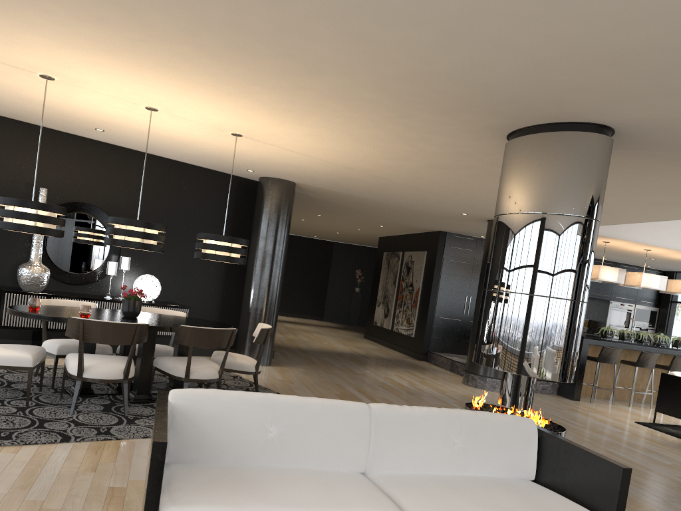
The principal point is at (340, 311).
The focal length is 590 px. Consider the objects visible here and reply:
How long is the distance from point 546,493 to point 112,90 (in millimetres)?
4645

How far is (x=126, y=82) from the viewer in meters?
4.77

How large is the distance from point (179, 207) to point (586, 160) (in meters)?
5.76

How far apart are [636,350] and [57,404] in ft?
29.2

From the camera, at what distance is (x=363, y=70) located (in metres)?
3.76

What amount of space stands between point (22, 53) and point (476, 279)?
9677 mm

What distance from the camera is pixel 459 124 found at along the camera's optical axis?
4.60 m

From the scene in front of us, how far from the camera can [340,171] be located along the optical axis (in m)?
7.29

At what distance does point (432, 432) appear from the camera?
9.69ft

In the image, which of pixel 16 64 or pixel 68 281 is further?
pixel 68 281

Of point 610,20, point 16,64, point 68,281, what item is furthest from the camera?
point 68,281

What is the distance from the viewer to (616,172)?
5.40 meters

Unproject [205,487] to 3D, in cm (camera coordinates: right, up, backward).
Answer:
(-53, -69, -230)

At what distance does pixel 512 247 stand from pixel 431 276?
7.85 meters

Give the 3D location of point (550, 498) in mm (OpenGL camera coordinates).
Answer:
(988, -880, -2766)

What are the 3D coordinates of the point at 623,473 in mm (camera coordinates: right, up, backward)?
(1242, -709, -2577)

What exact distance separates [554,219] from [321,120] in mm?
2151

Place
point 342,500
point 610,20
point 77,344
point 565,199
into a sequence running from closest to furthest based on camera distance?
point 342,500 < point 610,20 < point 565,199 < point 77,344

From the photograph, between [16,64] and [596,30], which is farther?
[16,64]

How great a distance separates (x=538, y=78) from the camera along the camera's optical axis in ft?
11.4

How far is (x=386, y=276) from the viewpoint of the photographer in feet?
48.3

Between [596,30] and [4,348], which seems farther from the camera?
[4,348]

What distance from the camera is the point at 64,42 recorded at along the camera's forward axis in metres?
4.02
